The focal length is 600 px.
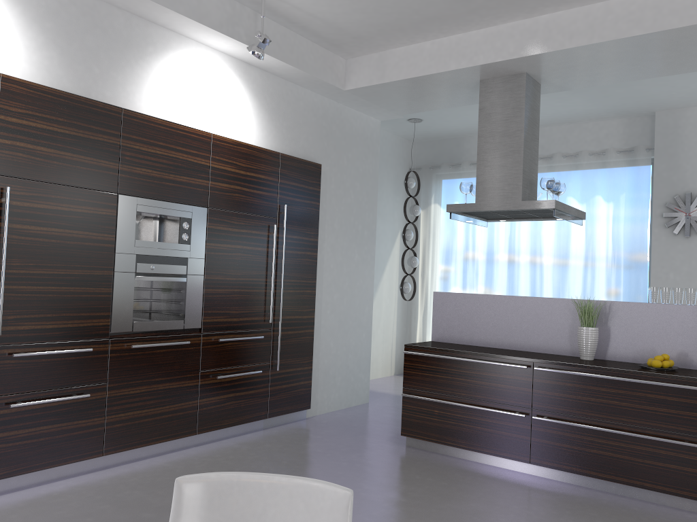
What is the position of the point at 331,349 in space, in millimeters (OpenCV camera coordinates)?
(-179, 908, 6220)

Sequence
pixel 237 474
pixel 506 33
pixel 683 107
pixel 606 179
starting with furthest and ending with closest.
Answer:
pixel 606 179 → pixel 683 107 → pixel 506 33 → pixel 237 474

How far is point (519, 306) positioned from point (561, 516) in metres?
1.78

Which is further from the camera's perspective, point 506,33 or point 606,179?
point 606,179

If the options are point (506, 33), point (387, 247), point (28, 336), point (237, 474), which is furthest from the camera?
point (387, 247)

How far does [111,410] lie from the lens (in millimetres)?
4148

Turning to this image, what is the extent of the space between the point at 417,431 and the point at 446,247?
4.13 m

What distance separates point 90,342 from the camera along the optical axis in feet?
13.2

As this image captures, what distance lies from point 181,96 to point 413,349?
273 cm

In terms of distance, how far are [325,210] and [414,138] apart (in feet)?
10.9

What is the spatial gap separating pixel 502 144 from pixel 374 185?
75.3 inches

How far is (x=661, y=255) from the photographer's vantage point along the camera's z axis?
6961mm

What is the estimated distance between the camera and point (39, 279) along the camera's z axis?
3741 millimetres

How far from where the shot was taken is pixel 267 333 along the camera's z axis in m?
5.37

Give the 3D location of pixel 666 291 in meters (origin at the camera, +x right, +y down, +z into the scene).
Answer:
(2.29, 0.22, 4.36)

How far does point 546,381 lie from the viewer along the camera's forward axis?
14.3ft

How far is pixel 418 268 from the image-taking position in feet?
29.3

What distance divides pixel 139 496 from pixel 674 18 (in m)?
4.71

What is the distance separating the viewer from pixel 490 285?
826 centimetres

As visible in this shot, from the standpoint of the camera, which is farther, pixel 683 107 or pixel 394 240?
pixel 394 240

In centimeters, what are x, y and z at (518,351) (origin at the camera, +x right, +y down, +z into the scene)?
(137, 73, 487)

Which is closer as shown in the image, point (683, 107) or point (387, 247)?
point (683, 107)

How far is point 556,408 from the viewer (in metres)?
4.30
